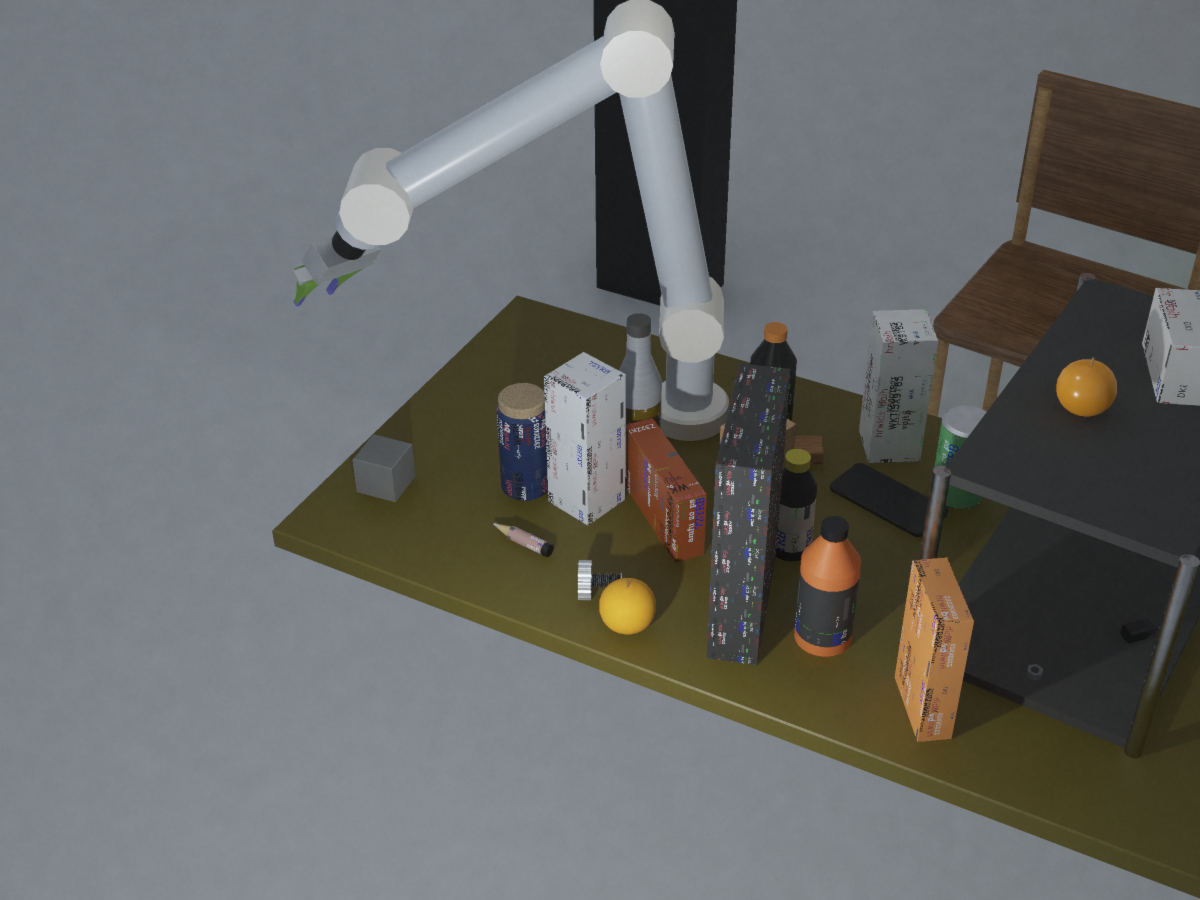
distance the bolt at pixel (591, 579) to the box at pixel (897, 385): 0.48 metres
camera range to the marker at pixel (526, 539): 1.98 metres
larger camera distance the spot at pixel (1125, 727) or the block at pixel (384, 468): the block at pixel (384, 468)
